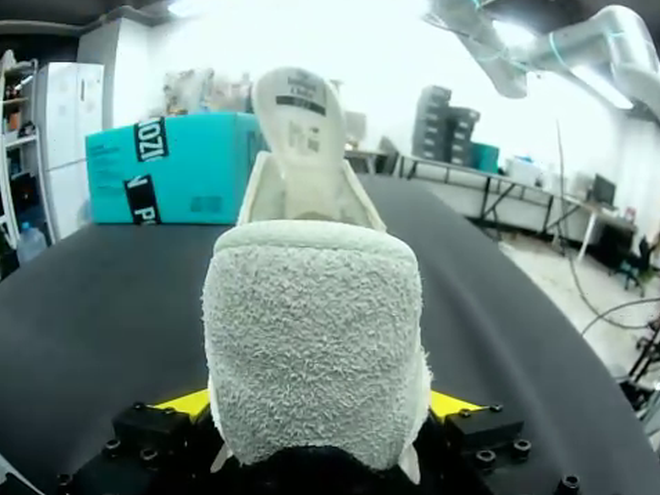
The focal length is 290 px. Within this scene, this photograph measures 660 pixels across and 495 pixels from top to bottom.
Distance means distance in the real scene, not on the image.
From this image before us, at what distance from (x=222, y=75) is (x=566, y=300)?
408.3 centimetres

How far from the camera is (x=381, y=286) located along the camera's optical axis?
0.063m

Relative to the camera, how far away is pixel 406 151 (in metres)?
2.951

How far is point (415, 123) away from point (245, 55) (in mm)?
2019

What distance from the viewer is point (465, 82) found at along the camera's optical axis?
258.7cm

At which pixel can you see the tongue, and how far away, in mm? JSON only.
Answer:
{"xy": [296, 107], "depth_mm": 130}

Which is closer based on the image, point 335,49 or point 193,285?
point 193,285

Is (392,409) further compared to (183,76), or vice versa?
(183,76)

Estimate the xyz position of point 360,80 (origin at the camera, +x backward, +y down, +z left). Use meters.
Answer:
(-2.729, -1.776, -0.328)

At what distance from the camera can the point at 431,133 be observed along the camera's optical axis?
8.242 feet

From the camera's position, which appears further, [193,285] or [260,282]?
[193,285]

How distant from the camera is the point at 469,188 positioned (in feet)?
10.168

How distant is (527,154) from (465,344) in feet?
11.737

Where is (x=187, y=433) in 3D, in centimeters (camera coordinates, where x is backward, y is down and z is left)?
(-6.2, 5.1, 4.0)

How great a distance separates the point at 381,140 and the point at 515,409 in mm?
3093

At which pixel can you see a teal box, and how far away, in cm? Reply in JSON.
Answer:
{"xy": [170, 169], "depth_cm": 35.3}

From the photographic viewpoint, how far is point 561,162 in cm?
269.3

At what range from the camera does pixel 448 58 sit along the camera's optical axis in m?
2.525

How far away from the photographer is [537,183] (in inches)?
103.99
